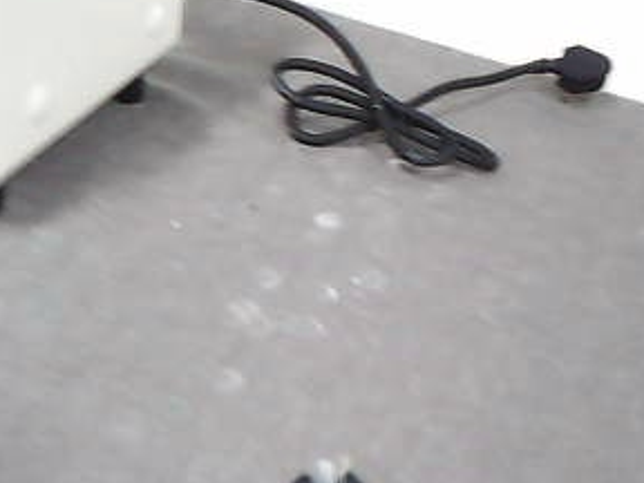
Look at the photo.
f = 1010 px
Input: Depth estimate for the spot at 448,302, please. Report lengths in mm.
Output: The camera sees the spot at 448,302 at a depth of 497 mm.
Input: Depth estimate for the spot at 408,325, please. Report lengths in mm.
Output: The camera sees the spot at 408,325 at a depth of 475 mm.
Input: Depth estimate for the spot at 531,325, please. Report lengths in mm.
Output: The camera sees the spot at 531,325 at a depth of 491 mm.
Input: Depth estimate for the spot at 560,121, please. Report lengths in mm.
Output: The camera sees the spot at 560,121 at a depth of 690 mm.
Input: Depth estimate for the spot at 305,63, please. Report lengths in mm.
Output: The camera sees the spot at 305,63 at a depth of 624 mm.
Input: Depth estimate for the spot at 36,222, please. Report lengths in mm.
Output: The camera sees the spot at 36,222 at a depth of 492 mm.
